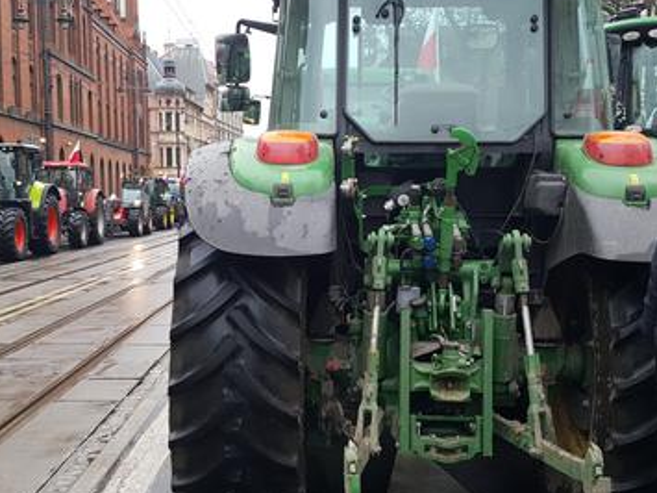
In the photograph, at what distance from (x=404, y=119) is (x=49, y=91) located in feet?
166

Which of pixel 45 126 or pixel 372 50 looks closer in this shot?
pixel 372 50

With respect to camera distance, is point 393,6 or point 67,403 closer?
point 393,6

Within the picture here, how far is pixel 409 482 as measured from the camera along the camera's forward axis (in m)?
5.43

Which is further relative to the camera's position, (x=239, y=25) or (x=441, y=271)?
(x=239, y=25)

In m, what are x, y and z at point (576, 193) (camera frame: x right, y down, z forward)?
(1.02, -0.22, 4.19)

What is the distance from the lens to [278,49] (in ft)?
15.5

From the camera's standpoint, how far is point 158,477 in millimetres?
5544

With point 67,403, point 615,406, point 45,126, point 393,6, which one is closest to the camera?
point 615,406

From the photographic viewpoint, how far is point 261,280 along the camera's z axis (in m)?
4.16

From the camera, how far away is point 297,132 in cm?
446

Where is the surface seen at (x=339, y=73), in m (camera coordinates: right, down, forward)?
(0.05, -0.79, 4.64)

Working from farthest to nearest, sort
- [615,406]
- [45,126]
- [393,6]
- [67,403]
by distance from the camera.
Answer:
[45,126]
[67,403]
[393,6]
[615,406]

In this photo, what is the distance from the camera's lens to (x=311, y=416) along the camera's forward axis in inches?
177

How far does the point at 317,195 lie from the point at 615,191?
119cm

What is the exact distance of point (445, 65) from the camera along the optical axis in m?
4.63

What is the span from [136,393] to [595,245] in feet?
15.8

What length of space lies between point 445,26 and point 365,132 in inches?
23.5

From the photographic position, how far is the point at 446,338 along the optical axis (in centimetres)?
416

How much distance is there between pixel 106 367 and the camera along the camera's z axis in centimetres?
903

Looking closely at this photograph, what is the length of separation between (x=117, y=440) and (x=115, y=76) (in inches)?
2877

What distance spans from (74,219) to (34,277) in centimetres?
1056

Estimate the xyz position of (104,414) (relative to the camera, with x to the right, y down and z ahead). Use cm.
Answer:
(-160, 119, 717)
